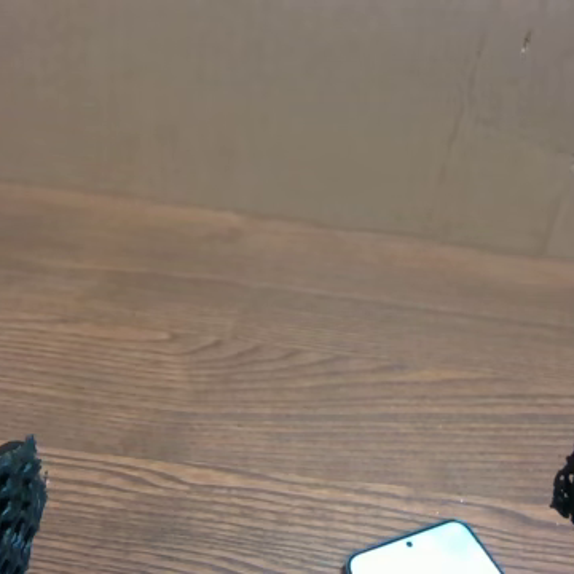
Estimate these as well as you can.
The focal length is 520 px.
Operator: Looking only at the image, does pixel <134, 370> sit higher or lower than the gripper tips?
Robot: higher
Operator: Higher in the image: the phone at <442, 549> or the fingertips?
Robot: the fingertips
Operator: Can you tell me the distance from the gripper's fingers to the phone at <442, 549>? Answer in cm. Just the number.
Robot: 20.9
